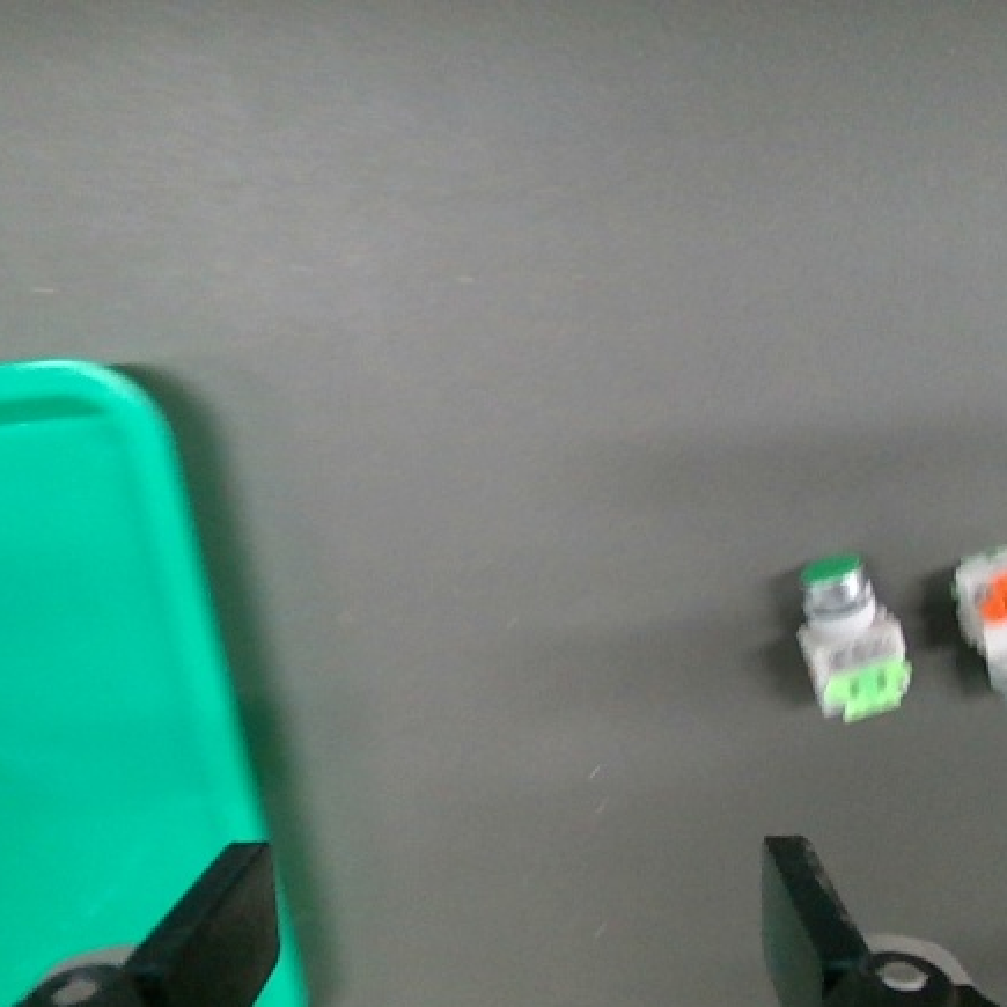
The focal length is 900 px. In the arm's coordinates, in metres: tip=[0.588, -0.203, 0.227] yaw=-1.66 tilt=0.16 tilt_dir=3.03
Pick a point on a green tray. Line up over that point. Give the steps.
Green tray: at (40, 762)
Spot straight below the gripper: (555, 578)
Offset right in the image ≈ -0.239 m
Offset up in the image ≈ -0.083 m
Image right, in the arm's axes = (cos(yaw), sin(yaw)) = (cos(-1.66), sin(-1.66)) = (-0.089, -0.996)
Image up, in the arm's axes = (-sin(yaw), cos(yaw)) = (0.996, -0.089)
Move = offset right × image right + offset up × image up = -0.239 × (-0.089, -0.996) + (-0.083) × (0.996, -0.089) = (-0.061, 0.245) m
New position = tip + move = (0.588, -0.203) + (-0.061, 0.245) = (0.527, 0.042) m
Length of the move = √((-0.061)² + 0.245²) = 0.252 m
Already lined up (within 0.02 m)? 0.252 ≥ 0.02, so no
